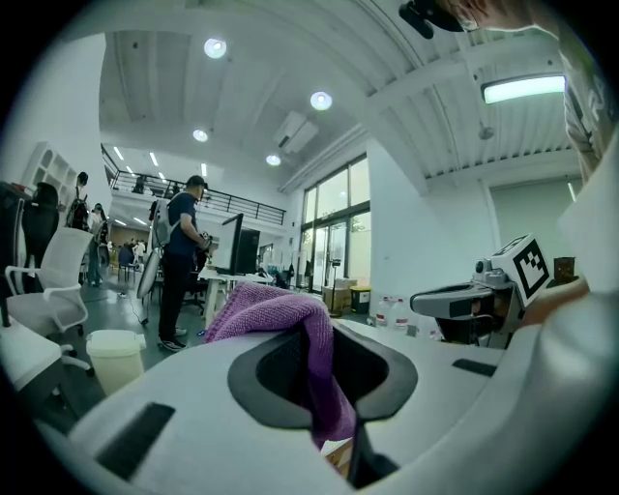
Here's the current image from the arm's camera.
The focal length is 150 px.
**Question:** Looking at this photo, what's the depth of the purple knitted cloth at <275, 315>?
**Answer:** 8.2 centimetres

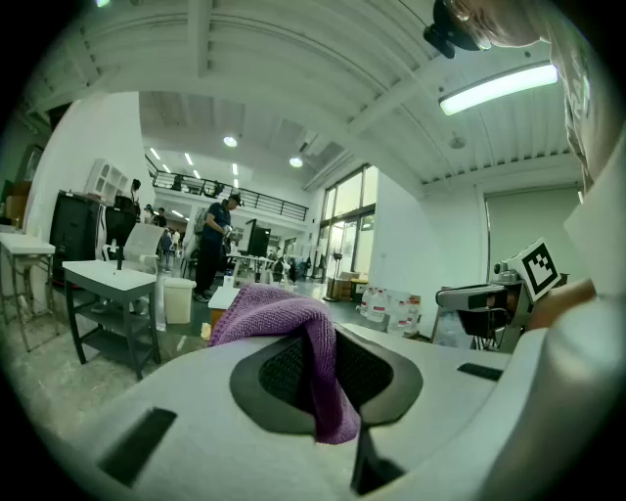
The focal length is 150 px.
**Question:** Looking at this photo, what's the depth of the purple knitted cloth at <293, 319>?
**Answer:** 7.9 centimetres

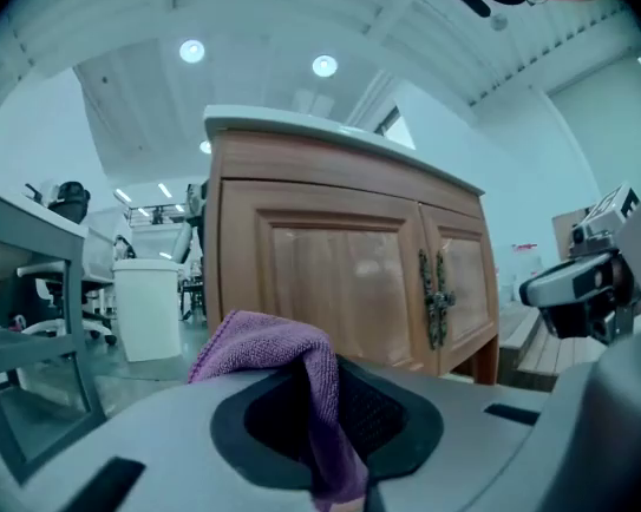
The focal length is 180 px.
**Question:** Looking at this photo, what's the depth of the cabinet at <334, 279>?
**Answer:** 19.4 centimetres

